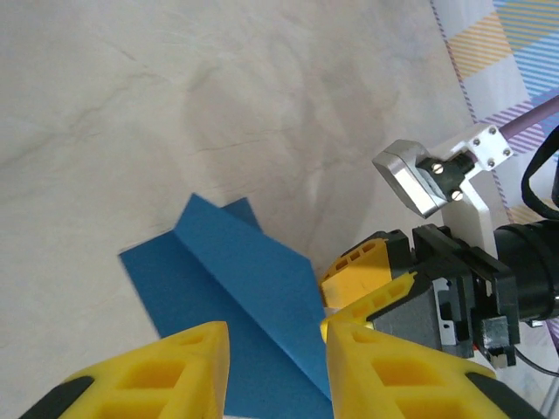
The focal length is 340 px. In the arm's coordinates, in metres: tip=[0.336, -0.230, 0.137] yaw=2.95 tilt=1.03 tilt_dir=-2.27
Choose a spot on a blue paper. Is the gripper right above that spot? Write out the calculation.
Blue paper: pixel (181, 296)
Where the gripper would land: (136, 347)
Gap right in the picture: about 0.021 m
Gap up in the picture: about 0.029 m
Picture right, in the arm's axes = (cos(yaw), sin(yaw)) = (cos(2.95), sin(2.95)) = (-0.982, 0.190)
Picture up, in the arm's axes = (-sin(yaw), cos(yaw)) = (-0.190, -0.982)
Move = gap right * picture right + gap up * picture up = 0.021 * (-0.982, 0.190) + 0.029 * (-0.190, -0.982) = (-0.026, -0.024) m
Goal = tip + move = (0.336, -0.230) + (-0.026, -0.024) = (0.310, -0.254) m
Length of the move = sqrt((-0.026)^2 + (-0.024)^2) = 0.035 m
Lined up (within 0.02 m)? 0.035 >= 0.02, so no
